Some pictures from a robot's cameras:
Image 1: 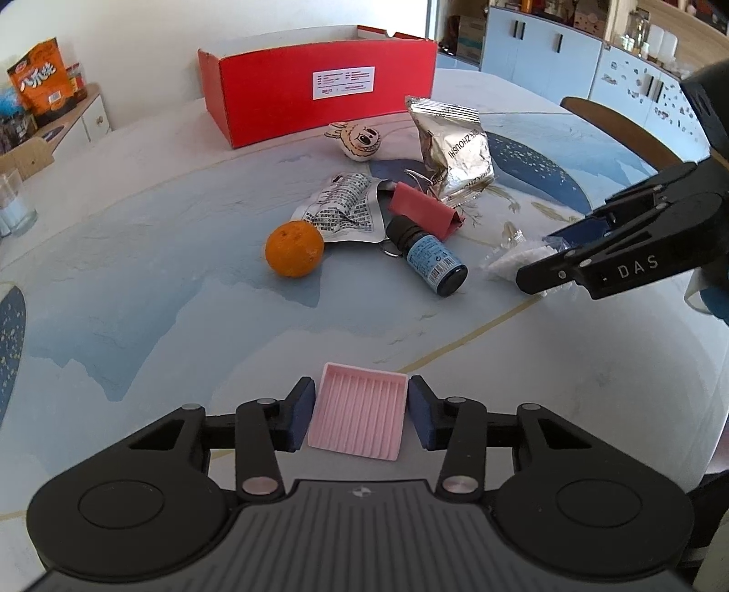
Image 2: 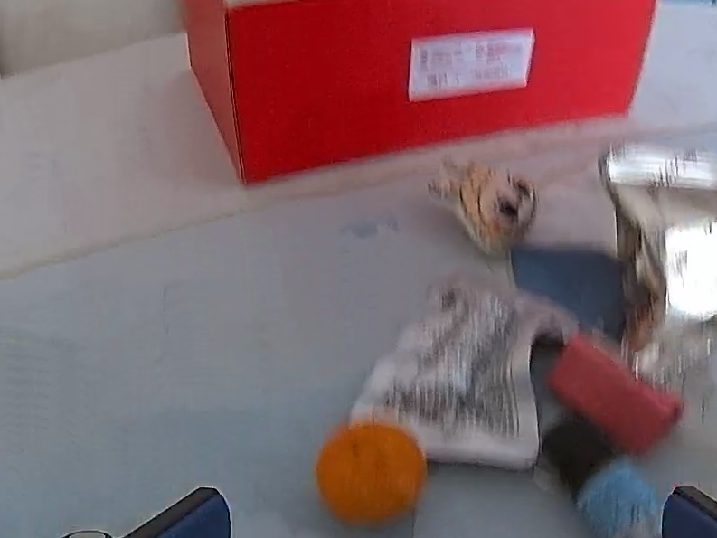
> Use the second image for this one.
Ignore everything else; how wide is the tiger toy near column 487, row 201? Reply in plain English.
Around 5.0cm, I'd say.
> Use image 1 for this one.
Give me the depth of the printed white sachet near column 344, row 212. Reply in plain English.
Maybe 23.7cm.
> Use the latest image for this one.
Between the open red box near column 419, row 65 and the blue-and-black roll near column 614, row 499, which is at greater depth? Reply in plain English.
It would be the open red box.
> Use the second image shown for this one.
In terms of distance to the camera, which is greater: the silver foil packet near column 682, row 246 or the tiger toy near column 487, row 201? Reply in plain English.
The tiger toy, by depth.
